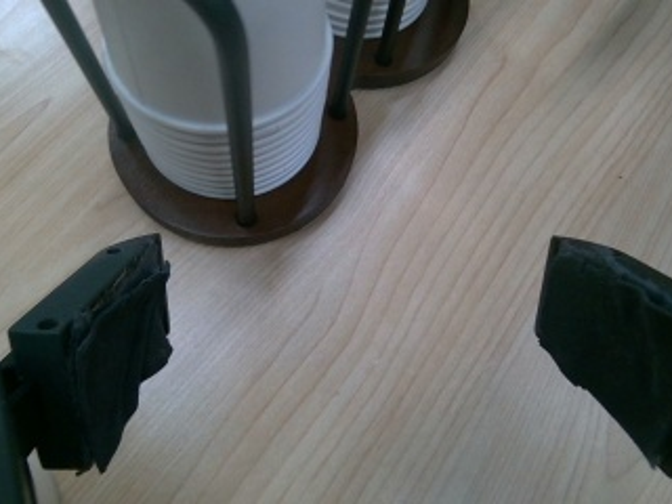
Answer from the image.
From where the picture was taken, point column 410, row 192 is about 0.206 metres away.
Point column 156, row 358 has a depth from the camera of 0.087 metres.
Between point column 89, row 383 and point column 444, row 326, the nearer to the camera turns out to be point column 89, row 383.
Between point column 282, row 337 and point column 448, row 112, the one that comes first in depth is point column 282, row 337.
From the lens, point column 452, row 141 is about 0.218 metres away.
